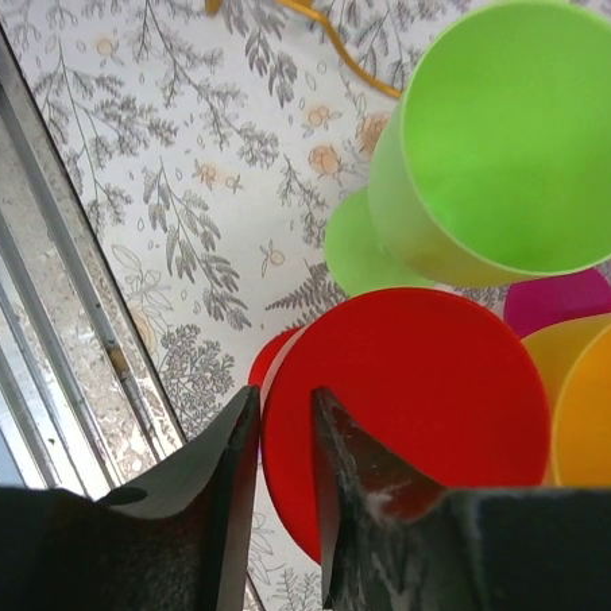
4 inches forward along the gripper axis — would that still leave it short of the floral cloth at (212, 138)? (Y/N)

Y.

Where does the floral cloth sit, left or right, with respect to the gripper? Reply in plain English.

I'm going with left.

